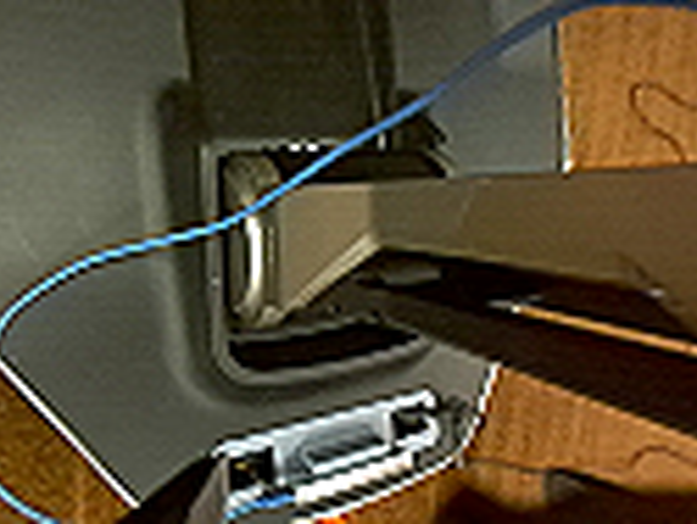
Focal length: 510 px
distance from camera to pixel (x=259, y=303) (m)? Depth: 0.316 metres.
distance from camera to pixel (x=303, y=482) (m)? Depth: 0.394 metres.
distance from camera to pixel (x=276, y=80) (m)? Depth: 0.428 metres.
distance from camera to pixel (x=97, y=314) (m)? Depth: 0.329 metres.
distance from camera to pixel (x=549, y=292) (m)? Depth: 0.272 metres.
